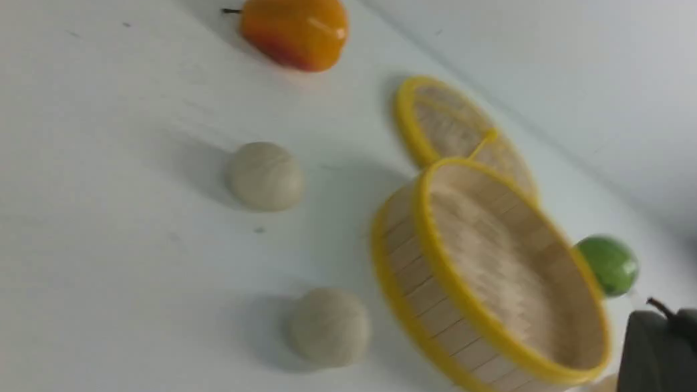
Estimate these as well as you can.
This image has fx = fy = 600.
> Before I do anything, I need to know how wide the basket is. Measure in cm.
~19.1 centimeters
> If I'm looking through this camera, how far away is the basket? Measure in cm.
~42.1 centimeters
